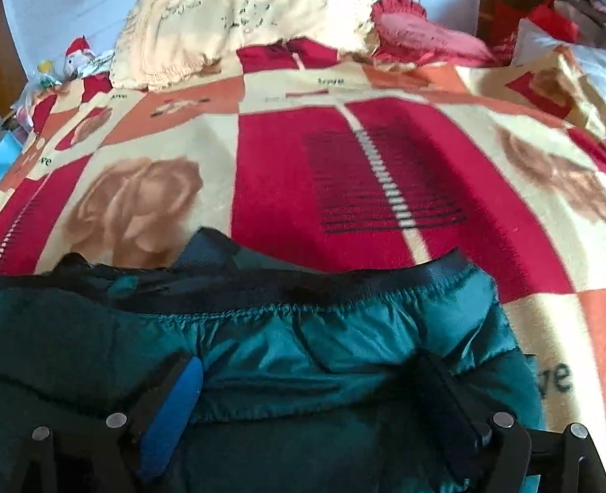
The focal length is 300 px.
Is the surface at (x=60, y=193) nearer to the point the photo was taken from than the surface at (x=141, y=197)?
No.

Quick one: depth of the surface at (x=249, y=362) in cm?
Roughly 11.3 cm.

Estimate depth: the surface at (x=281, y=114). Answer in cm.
Roughly 35.8 cm.

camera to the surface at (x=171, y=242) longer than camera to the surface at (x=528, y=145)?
No.

